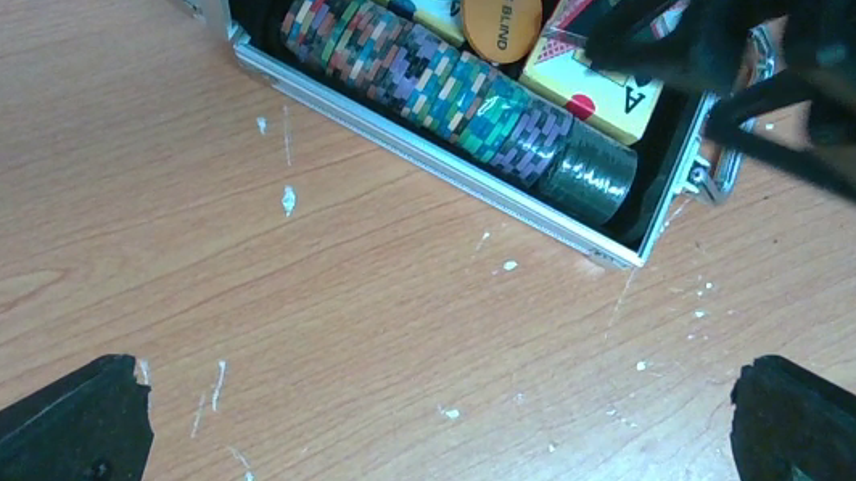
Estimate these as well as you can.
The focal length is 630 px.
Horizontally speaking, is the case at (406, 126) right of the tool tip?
No

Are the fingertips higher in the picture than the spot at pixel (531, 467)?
Yes

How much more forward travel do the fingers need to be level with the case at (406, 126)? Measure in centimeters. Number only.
19.7

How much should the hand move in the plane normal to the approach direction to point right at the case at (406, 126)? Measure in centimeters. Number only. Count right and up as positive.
-1.6, -3.2

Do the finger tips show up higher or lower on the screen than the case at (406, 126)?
Lower

